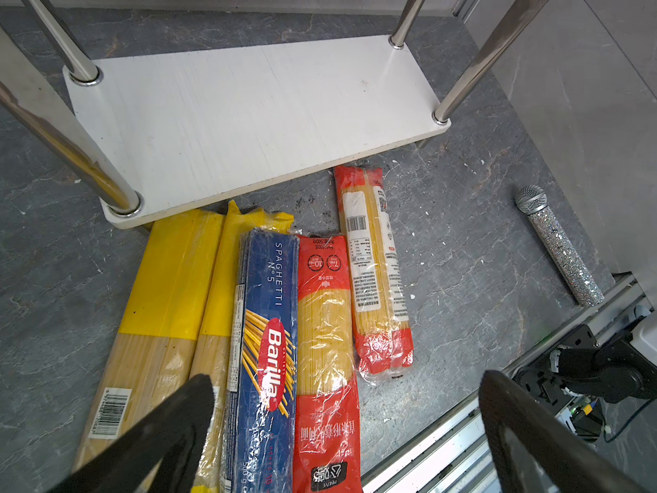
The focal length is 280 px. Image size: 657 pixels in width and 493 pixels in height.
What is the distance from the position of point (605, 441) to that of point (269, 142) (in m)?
0.67

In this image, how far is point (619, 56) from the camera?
0.47 m

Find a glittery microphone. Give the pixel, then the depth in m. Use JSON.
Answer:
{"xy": [560, 245], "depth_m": 0.480}

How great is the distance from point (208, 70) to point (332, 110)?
6.76 inches

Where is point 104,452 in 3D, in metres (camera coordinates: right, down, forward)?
(-0.049, 0.043, 0.067)

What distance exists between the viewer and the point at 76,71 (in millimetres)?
313

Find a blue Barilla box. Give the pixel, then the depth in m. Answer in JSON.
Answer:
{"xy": [269, 341], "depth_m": 0.298}

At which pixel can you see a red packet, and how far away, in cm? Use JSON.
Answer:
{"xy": [325, 341], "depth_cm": 33.8}

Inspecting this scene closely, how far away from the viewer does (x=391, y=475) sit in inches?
13.49

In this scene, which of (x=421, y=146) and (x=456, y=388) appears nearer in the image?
(x=456, y=388)

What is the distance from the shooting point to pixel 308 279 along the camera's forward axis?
35.7 cm

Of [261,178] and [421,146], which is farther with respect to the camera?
[421,146]

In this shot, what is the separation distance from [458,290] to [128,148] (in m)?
0.48

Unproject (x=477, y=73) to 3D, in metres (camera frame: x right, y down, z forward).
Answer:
(0.212, -0.230, 0.367)

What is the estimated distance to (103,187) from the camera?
0.25 m

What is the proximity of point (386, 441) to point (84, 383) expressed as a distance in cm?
34.0

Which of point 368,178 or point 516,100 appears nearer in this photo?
point 368,178

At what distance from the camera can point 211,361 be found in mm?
306

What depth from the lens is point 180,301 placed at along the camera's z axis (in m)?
0.32

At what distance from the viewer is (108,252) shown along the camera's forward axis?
34.3 centimetres
